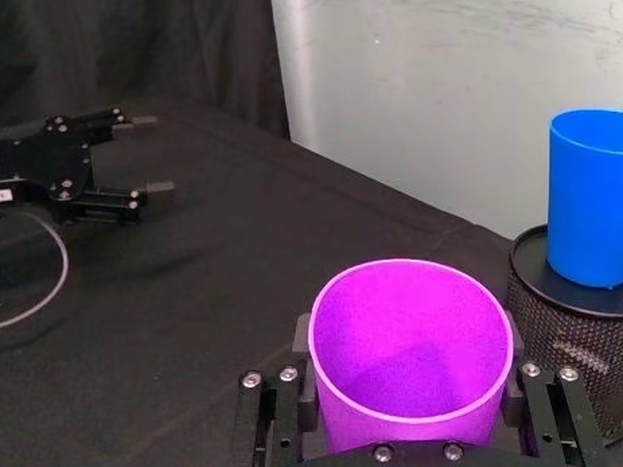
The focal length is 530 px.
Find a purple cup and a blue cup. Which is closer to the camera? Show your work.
Purple cup: at (411, 339), depth ≈ 16.6 cm
Blue cup: at (614, 158), depth ≈ 24.0 cm
Comparison: 16.6 < 24.0
Closer: purple cup
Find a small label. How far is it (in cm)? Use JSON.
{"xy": [4, 194], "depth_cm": 34.6}
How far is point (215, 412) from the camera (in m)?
0.320
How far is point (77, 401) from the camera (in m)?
0.326
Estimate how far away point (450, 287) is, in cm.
15.7
